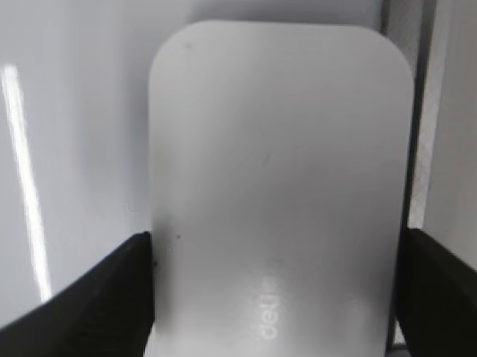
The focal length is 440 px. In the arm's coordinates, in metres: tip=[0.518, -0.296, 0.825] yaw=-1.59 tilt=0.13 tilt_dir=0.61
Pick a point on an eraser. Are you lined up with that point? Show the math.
Eraser: pixel (277, 148)
Where the gripper would land: (274, 260)
Error right in the picture: about 0.000 m
Error up in the picture: about 0.034 m
Picture right, in the arm's axes = (cos(yaw), sin(yaw)) = (cos(-1.59), sin(-1.59)) = (-0.019, -1.000)
Picture up, in the arm's axes = (-sin(yaw), cos(yaw)) = (1.000, -0.019)
Move = error right * picture right + error up * picture up = 0.000 * (-0.019, -1.000) + 0.034 * (1.000, -0.019) = (0.034, -0.001) m
Goal = tip + move = (0.518, -0.296) + (0.034, -0.001) = (0.552, -0.297) m
Length of the move = sqrt(0.034^2 + (-0.001)^2) = 0.034 m
Lined up (within 0.02 m)? 0.034 >= 0.02, so no
